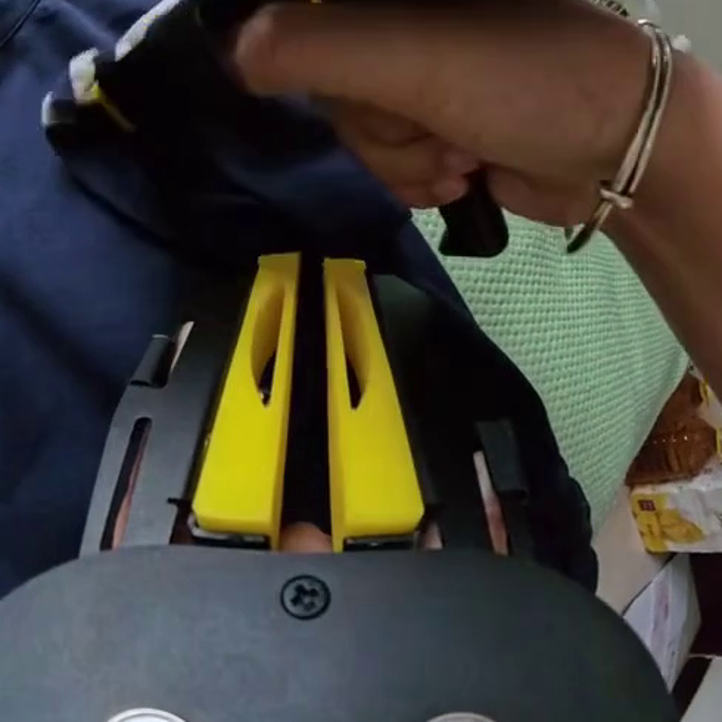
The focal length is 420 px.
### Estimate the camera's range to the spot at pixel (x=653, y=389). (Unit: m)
Its depth is about 0.460 metres.

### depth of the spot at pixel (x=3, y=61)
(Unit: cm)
15.3 centimetres.

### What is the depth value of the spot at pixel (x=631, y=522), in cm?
The spot at pixel (x=631, y=522) sits about 144.6 centimetres away.

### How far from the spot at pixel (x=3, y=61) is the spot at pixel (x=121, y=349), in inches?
8.6 inches or so.

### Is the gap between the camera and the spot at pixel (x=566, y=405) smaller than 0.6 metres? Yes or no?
yes

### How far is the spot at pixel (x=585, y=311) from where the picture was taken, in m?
I'd estimate 0.371 metres.

